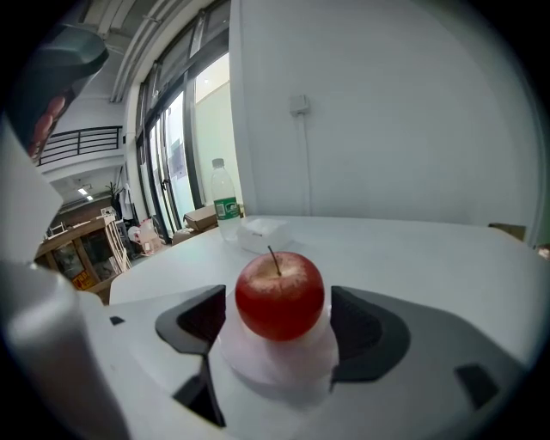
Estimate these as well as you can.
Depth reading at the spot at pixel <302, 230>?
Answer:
0.372 meters.
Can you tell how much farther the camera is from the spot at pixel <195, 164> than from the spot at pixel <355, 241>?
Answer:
0.970 meters.
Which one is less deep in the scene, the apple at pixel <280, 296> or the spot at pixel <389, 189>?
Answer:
The apple at pixel <280, 296>.
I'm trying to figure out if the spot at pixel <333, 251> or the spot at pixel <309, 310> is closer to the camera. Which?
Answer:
The spot at pixel <309, 310>.
